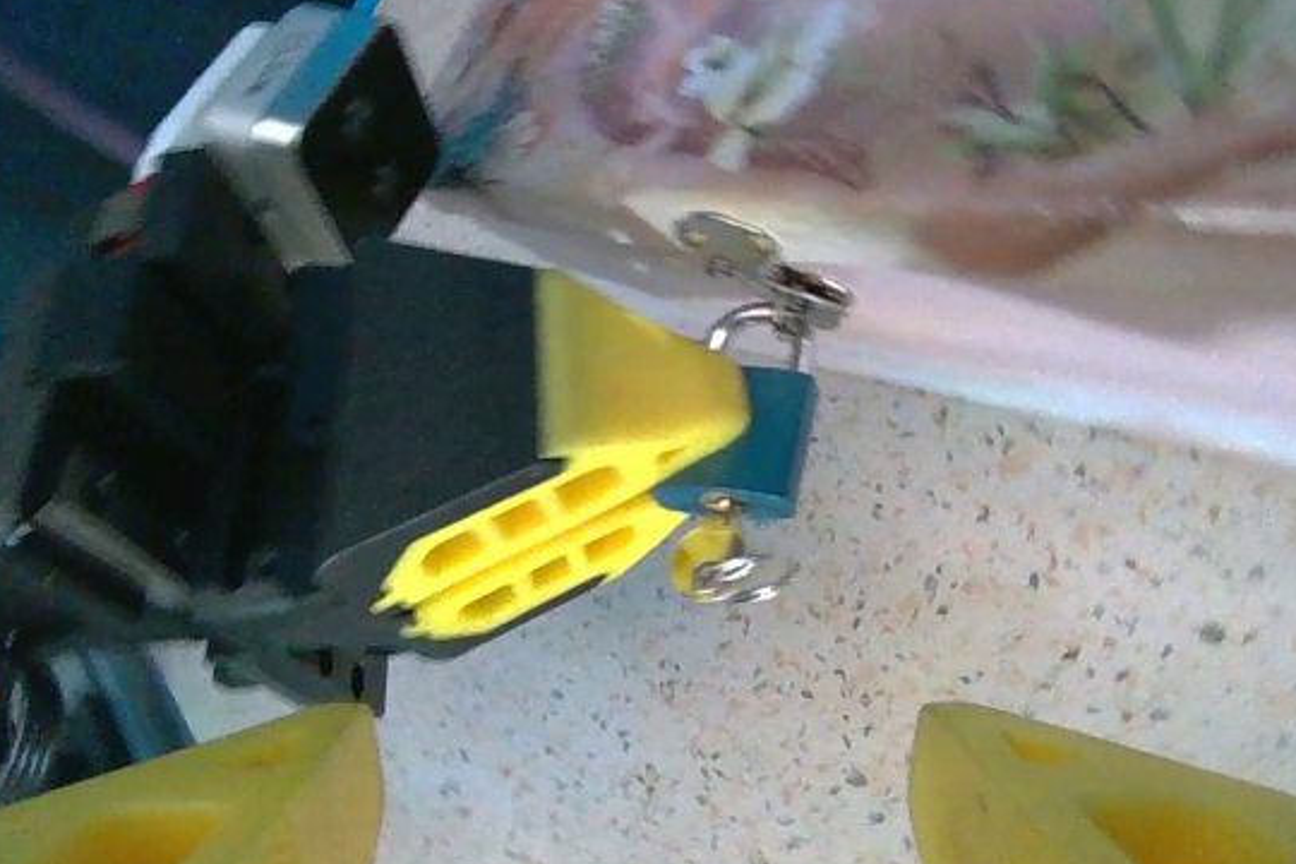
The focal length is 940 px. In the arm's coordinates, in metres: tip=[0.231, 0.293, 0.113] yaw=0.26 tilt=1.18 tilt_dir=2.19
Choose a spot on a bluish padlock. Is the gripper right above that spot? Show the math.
Bluish padlock: pixel (757, 476)
Spot straight below the gripper: (1047, 859)
Offset right in the image ≈ -0.012 m
Offset up in the image ≈ 0.054 m
Image right, in the arm's axes = (cos(yaw), sin(yaw)) = (cos(0.26), sin(0.26)) = (0.966, 0.257)
Image up, in the arm's axes = (-sin(yaw), cos(yaw)) = (-0.257, 0.966)
Move = offset right × image right + offset up × image up = -0.012 × (0.966, 0.257) + 0.054 × (-0.257, 0.966) = (-0.025, 0.049) m
Goal = tip + move = (0.231, 0.293) + (-0.025, 0.049) = (0.206, 0.342) m
Distance to move = √((-0.025)² + 0.049²) = 0.055 m
Lined up (within 0.02 m)? 0.055 ≥ 0.02, so no
